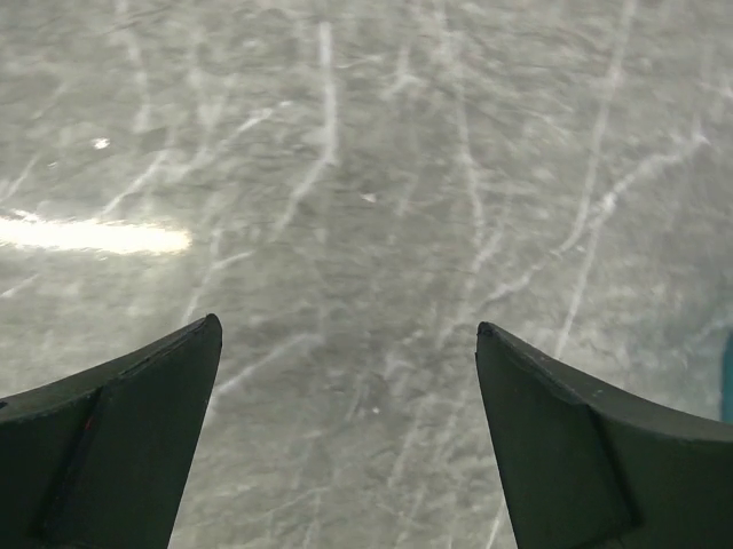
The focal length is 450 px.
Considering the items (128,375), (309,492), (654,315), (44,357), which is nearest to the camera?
(128,375)

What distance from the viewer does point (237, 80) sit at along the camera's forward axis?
300mm

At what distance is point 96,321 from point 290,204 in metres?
0.14

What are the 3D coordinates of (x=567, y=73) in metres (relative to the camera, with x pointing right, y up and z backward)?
(0.179, 0.180, -0.392)

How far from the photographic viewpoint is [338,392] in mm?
324

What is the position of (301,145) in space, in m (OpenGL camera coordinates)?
(-0.044, 0.092, -0.314)

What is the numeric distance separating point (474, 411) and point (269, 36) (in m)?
0.32

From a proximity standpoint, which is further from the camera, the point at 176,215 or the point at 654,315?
the point at 654,315

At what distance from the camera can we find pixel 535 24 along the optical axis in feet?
1.25

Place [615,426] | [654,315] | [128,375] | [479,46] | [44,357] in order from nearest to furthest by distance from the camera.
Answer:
1. [615,426]
2. [128,375]
3. [44,357]
4. [479,46]
5. [654,315]

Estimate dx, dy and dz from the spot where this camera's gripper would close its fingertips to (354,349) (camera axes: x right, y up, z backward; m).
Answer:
(-0.002, -0.035, -0.178)

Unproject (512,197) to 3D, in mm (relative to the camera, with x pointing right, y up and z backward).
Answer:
(123, 67, -373)

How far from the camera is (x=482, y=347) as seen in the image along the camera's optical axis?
0.476 feet

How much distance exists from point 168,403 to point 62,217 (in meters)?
0.21

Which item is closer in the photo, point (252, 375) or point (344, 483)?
point (252, 375)

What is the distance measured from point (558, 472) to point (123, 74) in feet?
1.03

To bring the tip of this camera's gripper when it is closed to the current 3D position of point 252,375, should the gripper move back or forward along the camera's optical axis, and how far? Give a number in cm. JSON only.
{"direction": "forward", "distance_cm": 15.5}

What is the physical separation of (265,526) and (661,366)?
38.7cm

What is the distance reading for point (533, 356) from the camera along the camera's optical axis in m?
0.11

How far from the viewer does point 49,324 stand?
0.27 meters

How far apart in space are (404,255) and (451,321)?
66 mm

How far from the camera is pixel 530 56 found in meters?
0.38

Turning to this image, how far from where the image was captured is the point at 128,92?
0.28 metres

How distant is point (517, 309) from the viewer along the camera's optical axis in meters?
0.37

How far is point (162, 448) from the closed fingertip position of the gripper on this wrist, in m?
0.06

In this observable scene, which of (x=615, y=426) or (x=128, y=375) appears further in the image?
(x=128, y=375)

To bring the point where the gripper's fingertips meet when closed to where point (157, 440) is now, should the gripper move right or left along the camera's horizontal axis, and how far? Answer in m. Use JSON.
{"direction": "left", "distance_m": 0.043}
